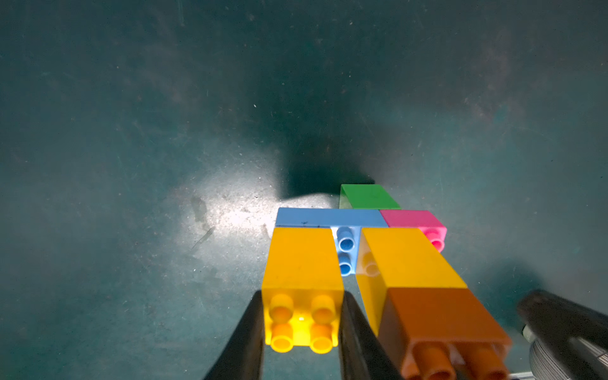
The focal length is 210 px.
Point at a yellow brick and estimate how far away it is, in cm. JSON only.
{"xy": [302, 287], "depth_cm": 8.0}
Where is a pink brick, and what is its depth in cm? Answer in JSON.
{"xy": [423, 220], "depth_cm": 11.9}
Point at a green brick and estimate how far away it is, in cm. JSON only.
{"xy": [370, 197], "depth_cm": 14.6}
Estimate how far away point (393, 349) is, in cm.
7.6
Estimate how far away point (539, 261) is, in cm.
22.6
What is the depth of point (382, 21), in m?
0.13
